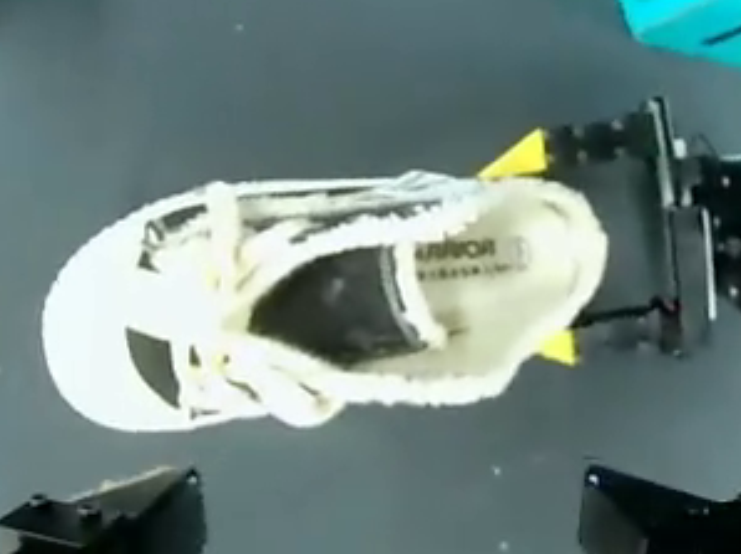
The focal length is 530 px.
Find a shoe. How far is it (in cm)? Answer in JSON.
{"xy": [289, 304], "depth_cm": 17.4}
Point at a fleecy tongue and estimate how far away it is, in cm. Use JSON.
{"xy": [351, 306], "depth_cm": 17.6}
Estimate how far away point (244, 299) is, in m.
0.17
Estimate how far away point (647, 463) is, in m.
0.33
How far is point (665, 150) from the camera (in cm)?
22.8
